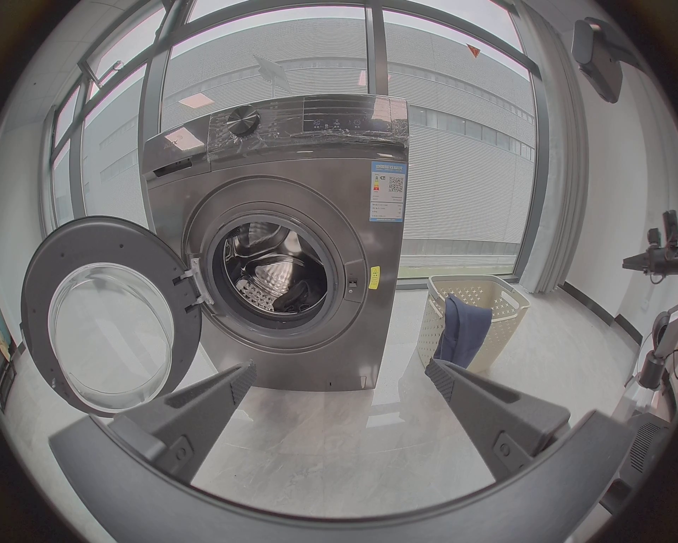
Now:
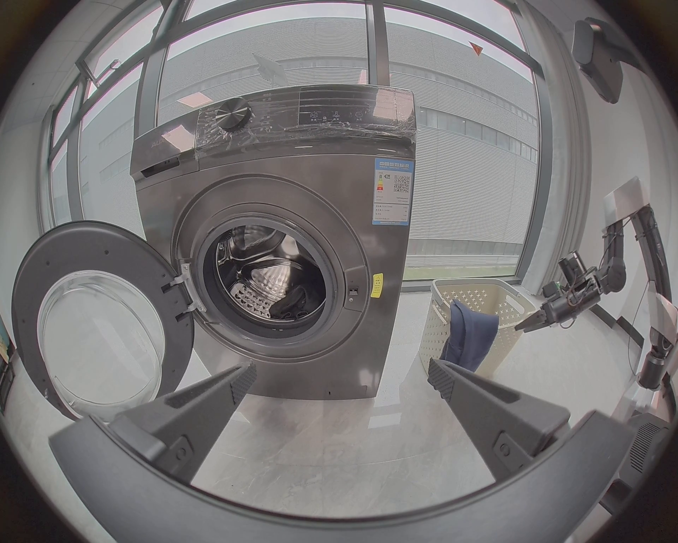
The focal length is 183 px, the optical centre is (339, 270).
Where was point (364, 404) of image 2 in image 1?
[364, 395]
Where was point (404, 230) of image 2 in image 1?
[399, 226]
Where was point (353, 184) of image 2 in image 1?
[352, 184]
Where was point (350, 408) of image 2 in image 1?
[350, 399]
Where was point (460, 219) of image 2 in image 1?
[457, 218]
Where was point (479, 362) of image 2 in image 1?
[474, 353]
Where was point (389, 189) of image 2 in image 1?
[384, 189]
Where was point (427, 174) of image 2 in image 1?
[426, 174]
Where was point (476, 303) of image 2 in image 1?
[472, 299]
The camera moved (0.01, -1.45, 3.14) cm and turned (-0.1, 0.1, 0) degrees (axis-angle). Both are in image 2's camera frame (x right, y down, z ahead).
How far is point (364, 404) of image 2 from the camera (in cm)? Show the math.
Match in image 1: (364, 395)
Lens distortion: too large to triangulate
Estimated depth ≈ 54.9 cm
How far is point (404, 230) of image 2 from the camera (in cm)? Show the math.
Match in image 1: (399, 226)
Lens distortion: small
Corrected for the turn = (399, 226) rotated by (0.1, -0.1, 0) degrees = (399, 226)
Parallax in x = 399 - 404 = -5 px, too small to triangulate
Estimated depth ≈ 30.9 cm
